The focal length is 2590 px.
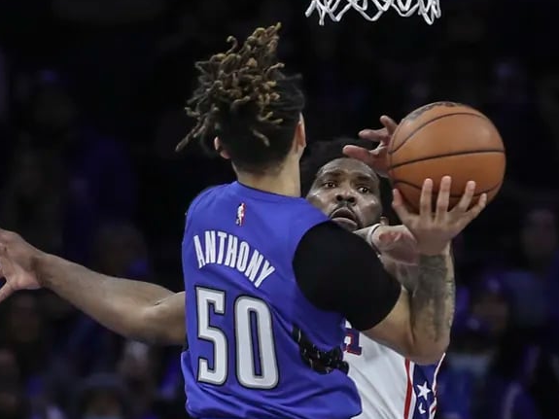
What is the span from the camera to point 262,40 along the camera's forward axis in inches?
313

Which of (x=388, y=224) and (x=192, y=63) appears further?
(x=192, y=63)

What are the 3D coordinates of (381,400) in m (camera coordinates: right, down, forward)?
(0.37, 0.69, 9.39)

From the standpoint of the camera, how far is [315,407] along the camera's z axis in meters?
7.74

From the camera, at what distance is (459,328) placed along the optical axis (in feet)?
50.3

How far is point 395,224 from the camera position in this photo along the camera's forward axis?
10.9 m

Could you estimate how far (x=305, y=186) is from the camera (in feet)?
35.5

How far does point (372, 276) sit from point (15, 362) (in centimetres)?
798

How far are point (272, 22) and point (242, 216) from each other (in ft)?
35.5

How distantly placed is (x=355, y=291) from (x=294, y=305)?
0.82 ft

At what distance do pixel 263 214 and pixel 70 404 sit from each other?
746 centimetres

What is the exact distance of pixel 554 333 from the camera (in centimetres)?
1598

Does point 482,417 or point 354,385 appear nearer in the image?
point 354,385

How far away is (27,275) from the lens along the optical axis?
8938 millimetres

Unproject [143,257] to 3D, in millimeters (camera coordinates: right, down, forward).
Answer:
(-877, 307, 16723)

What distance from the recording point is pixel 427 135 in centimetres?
808

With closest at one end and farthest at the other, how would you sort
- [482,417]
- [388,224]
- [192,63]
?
[388,224]
[482,417]
[192,63]

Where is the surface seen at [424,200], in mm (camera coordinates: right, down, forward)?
(423, -26, 7570)

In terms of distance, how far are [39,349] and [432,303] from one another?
802cm

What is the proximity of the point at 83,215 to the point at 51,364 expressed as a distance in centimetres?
241

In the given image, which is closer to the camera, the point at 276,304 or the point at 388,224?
the point at 276,304

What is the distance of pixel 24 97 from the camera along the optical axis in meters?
19.0

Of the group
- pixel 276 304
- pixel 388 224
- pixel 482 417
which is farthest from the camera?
pixel 482 417
